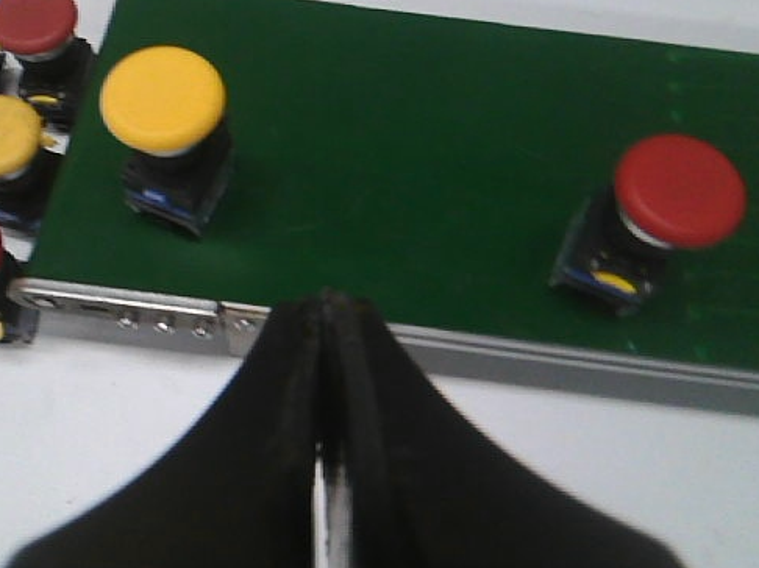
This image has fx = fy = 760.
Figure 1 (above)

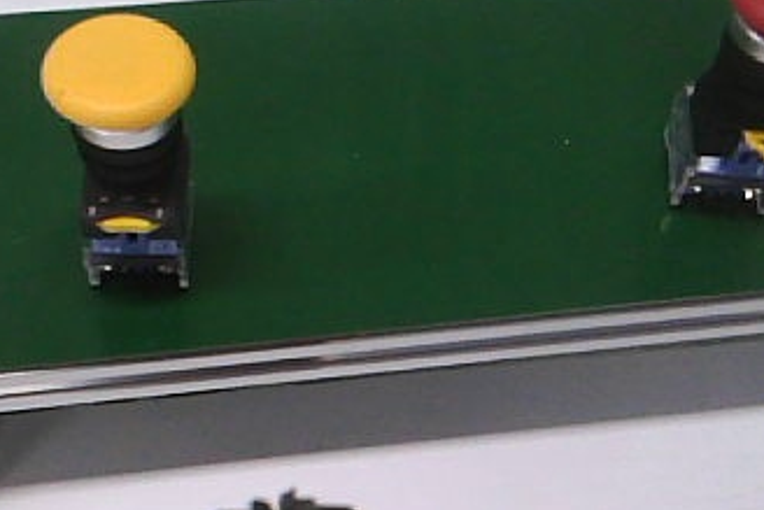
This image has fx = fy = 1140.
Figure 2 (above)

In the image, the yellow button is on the left.
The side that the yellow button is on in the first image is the left.
